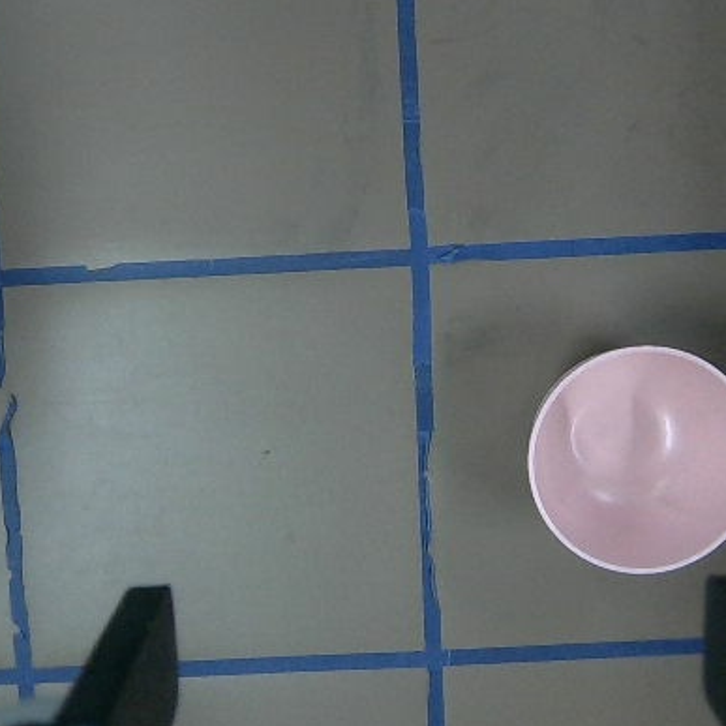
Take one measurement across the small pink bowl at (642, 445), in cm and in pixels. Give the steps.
True size ≈ 12.3 cm
Opposite edges: (644, 346), (644, 573)
Apparent size = 573 - 346 = 227 px
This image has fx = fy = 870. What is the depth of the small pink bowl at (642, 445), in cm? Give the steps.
Distance = focal length * true size / apparent size = 870 * 12.3 / 227 = 47.1 cm
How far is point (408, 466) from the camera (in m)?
0.509
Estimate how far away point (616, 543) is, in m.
0.483
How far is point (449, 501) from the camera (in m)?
0.511
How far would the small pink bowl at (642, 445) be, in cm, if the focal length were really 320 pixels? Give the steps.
Distance = focal length * true size / apparent size = 320 * 12.3 / 227 = 17.3 cm
